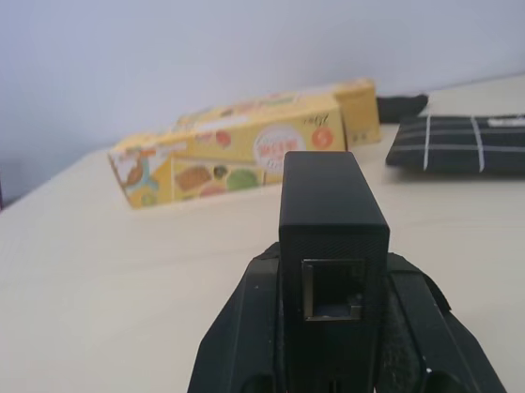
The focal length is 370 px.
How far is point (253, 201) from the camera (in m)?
0.32
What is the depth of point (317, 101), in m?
0.35
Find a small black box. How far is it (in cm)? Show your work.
Position in the image: (333, 230)
Opposite edges: (282, 293), (384, 293)
Apparent span = 384 - 282 = 102 px
True span ≈ 2.0 cm
Distance = focal length * true span / apparent span = 370 * 2.0 / 102 = 7.3 cm
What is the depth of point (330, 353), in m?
0.07
